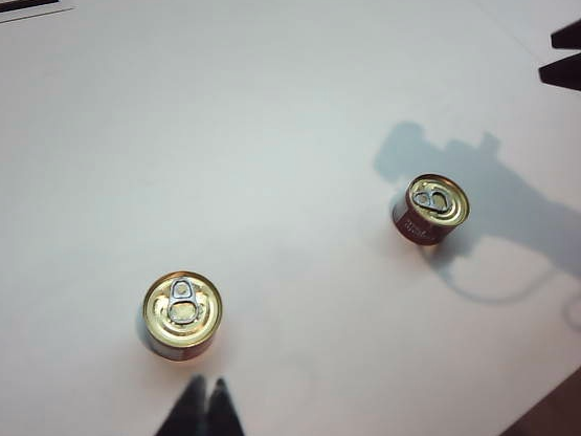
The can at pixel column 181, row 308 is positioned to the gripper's left.
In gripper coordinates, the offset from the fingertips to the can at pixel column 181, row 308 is 0.037 m to the left, 0.118 m down and 0.160 m forward.
